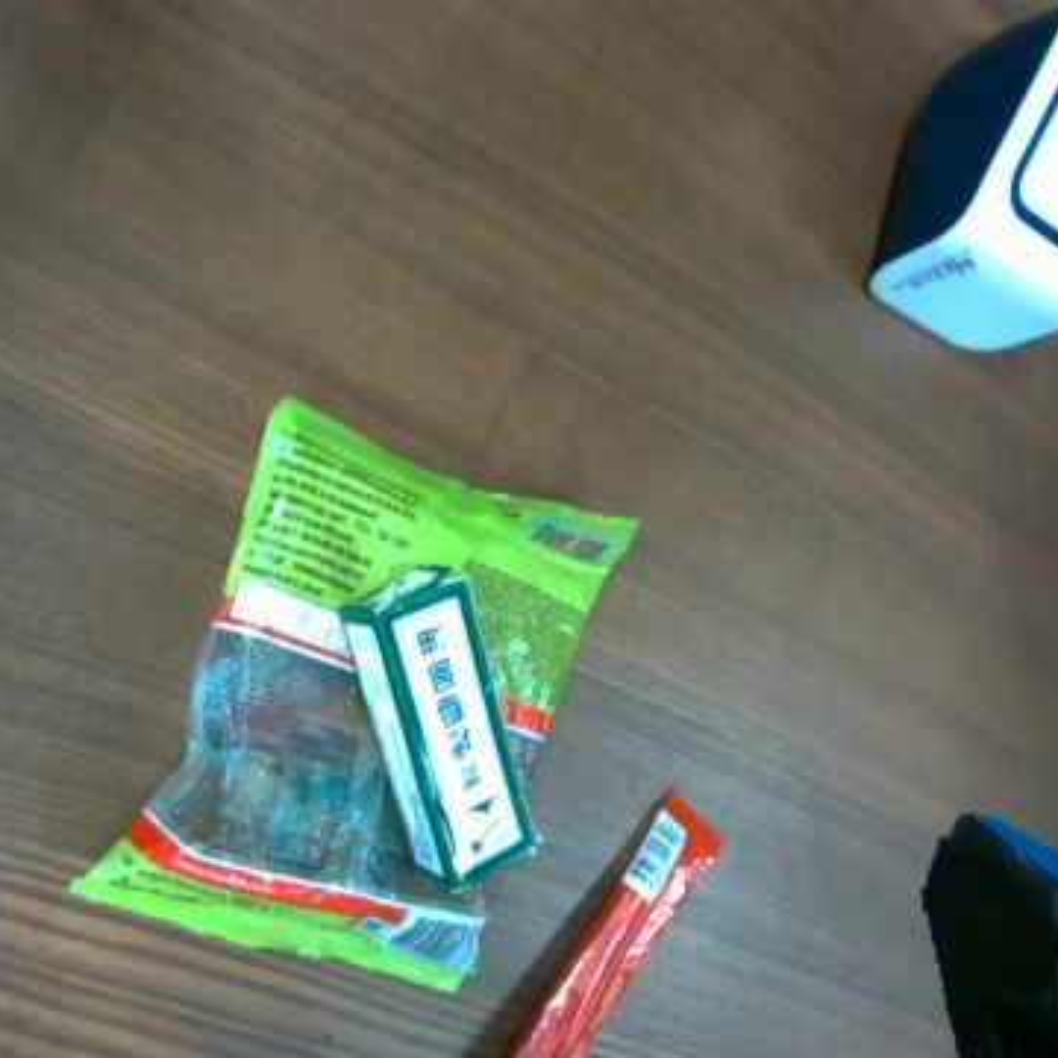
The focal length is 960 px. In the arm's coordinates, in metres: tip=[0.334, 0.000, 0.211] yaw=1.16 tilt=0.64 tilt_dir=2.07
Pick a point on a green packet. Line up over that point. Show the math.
Green packet: at (263, 856)
Going straight down, the gripper lands at: (160, 657)
Offset right in the picture ≈ 0.027 m
Offset up in the picture ≈ -0.057 m
Picture right, in the arm's axes = (cos(yaw), sin(yaw)) = (cos(1.16), sin(1.16)) = (0.399, 0.917)
Picture up, in the arm's axes = (-sin(yaw), cos(yaw)) = (-0.917, 0.399)
Move = offset right * picture right + offset up * picture up = 0.027 * (0.399, 0.917) + (-0.057) * (-0.917, 0.399) = (0.063, 0.002) m
Target = tip + move = (0.334, 0.000) + (0.063, 0.002) = (0.397, 0.002) m
Length of the move = sqrt(0.063^2 + 0.002^2) = 0.063 m
Lined up to begin with (within 0.02 m)? 0.063 >= 0.02, so no
